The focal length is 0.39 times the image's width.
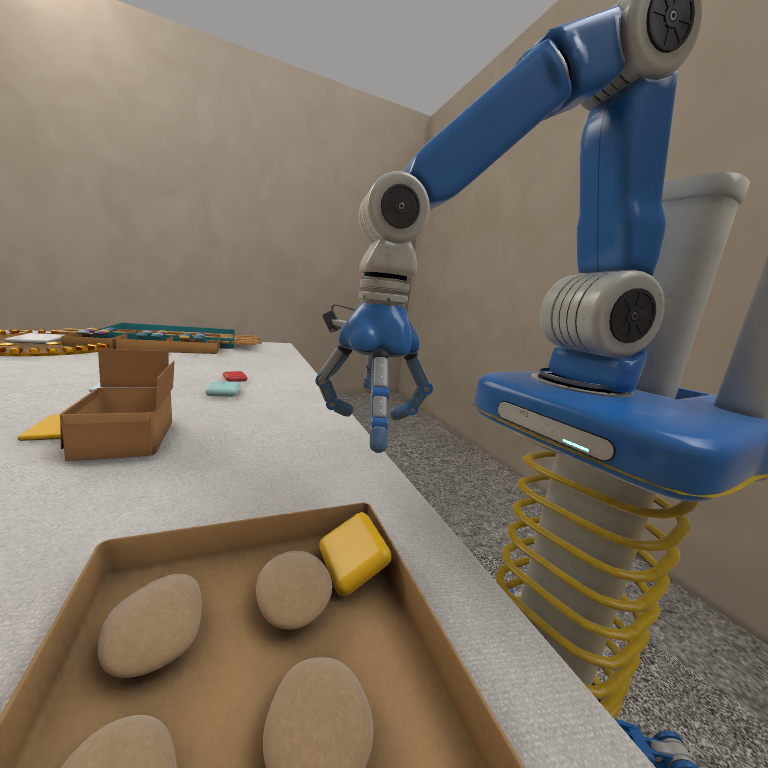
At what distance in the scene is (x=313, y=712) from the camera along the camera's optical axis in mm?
244

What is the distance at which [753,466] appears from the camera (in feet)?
1.186

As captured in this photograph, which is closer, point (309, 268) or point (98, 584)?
point (98, 584)

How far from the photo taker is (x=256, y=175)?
118.45 inches

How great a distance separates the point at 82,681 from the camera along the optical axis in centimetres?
27.9

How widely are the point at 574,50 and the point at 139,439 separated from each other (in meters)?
0.857

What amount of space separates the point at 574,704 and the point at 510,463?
225.1 centimetres

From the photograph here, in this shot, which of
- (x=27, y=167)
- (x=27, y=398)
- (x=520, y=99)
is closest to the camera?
(x=520, y=99)

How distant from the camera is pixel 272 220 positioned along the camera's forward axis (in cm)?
314.9

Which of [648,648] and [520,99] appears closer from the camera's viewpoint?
[520,99]

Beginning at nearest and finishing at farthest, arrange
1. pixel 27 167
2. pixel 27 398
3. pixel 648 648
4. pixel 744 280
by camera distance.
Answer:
pixel 27 398, pixel 648 648, pixel 744 280, pixel 27 167

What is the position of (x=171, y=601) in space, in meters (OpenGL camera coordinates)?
(-0.204, -0.208, -0.317)

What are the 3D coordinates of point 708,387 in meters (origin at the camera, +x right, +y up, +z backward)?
(1.358, -0.015, -1.387)

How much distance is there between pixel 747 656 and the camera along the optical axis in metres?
1.176

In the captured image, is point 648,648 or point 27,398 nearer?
point 27,398

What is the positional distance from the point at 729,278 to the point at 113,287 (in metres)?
4.009

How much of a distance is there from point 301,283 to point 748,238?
3.124 m

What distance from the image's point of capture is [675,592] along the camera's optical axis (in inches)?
56.36

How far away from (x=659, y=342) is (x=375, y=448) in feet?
1.604

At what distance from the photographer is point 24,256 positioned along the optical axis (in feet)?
8.449

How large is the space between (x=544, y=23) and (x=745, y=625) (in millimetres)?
3404

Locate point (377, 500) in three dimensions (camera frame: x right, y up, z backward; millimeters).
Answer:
(-11, -205, -584)

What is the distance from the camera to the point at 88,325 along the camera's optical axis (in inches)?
111.53
